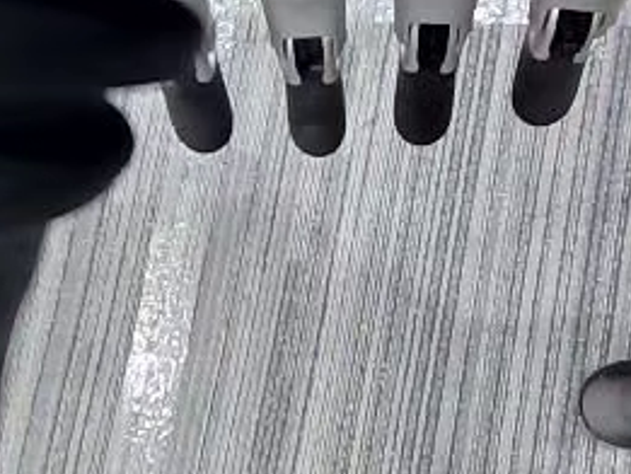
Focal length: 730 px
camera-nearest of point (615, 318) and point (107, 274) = Point (615, 318)
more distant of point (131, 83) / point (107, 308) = Point (107, 308)
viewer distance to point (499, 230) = 58 cm
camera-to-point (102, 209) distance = 66 cm
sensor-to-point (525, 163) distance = 58 cm
